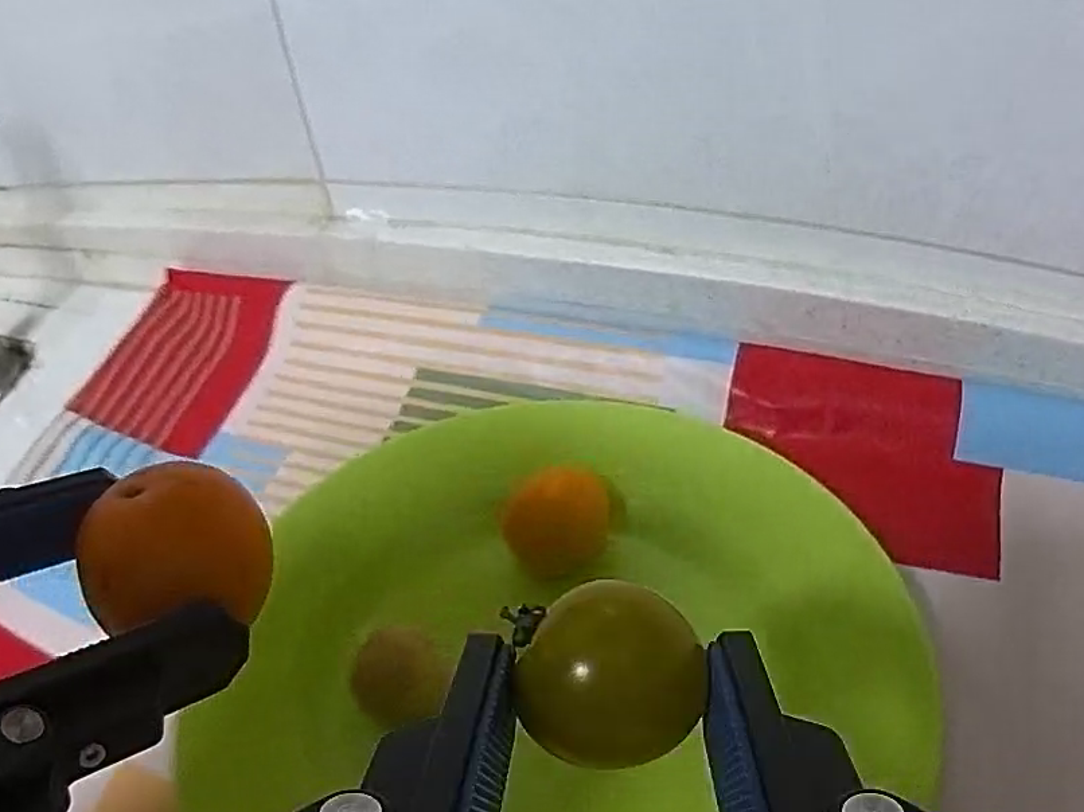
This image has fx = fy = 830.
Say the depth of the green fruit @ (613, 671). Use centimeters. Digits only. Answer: 10.9
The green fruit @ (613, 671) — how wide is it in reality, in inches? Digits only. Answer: 1.0
